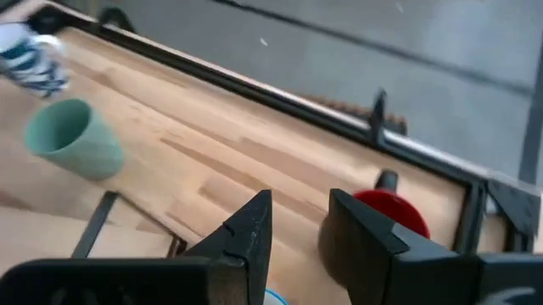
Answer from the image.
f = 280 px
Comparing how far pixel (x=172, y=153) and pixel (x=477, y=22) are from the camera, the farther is pixel (x=477, y=22).
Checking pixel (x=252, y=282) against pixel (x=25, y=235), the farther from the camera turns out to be pixel (x=25, y=235).
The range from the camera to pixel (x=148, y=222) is 38.1 cm.
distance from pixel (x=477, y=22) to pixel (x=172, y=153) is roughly 235.4 cm
